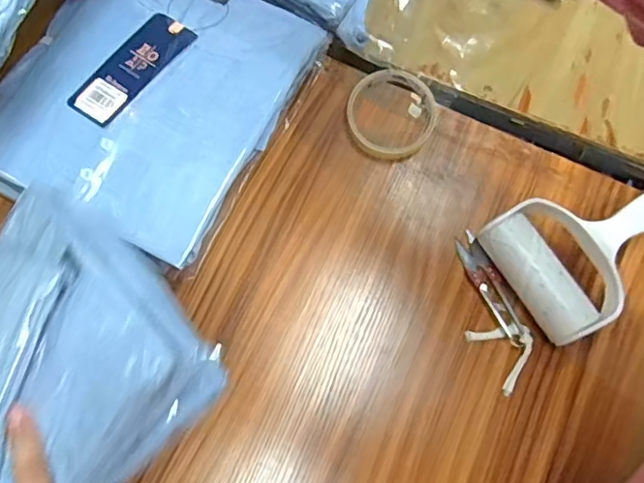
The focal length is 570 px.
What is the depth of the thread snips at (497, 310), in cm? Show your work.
Endpoints: (467, 230), (506, 396)
True span ≈ 14.2 cm
Apparent span = √((506 − 467)² + (396 − 230)²) = 171 px
Depth = focal length × true span / apparent span = 570 × 14.2 / 171 = 47.3 cm
